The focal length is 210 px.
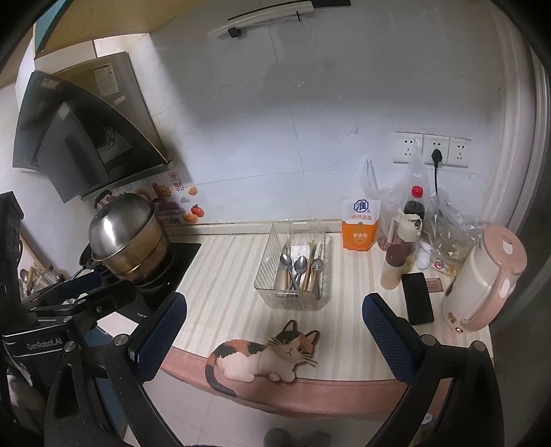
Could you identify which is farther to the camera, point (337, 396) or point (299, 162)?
point (299, 162)

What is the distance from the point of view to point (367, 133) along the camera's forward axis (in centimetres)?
46.8

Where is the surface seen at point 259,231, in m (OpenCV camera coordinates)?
(-0.053, -0.008, 0.797)

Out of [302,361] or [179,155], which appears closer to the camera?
[302,361]

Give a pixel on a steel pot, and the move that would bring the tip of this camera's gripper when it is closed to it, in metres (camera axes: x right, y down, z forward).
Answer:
(127, 237), offset (-0.451, -0.025, 0.415)

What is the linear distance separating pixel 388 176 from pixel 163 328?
62.8 cm

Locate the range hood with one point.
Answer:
(86, 138)

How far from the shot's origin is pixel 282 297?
49.0 centimetres

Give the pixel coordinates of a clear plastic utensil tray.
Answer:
(267, 272)

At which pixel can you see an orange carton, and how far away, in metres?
(360,225), 0.577 metres

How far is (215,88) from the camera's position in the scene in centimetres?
46.1

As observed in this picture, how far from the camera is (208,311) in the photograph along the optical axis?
58.9 centimetres

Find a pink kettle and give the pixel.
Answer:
[482, 282]

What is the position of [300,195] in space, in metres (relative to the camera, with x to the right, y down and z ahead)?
(0.085, -0.123, 0.659)

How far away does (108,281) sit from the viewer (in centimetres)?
75.4

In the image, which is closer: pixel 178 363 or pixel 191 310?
pixel 178 363

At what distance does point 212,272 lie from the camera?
70.5 centimetres

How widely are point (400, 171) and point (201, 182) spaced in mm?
648

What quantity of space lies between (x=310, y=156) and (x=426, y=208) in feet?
1.179

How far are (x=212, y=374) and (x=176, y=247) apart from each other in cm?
58.2

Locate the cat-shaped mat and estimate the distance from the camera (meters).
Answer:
(265, 354), 0.457 meters

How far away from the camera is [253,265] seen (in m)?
0.690

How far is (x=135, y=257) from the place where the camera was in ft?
1.886
